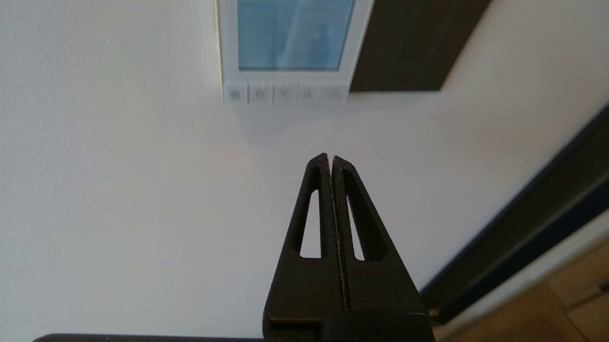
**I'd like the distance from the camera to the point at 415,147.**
0.299 meters

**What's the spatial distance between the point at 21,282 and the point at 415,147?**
0.394 meters

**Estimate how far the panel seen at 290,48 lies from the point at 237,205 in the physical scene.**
0.172 meters

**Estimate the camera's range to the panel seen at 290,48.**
0.183 meters

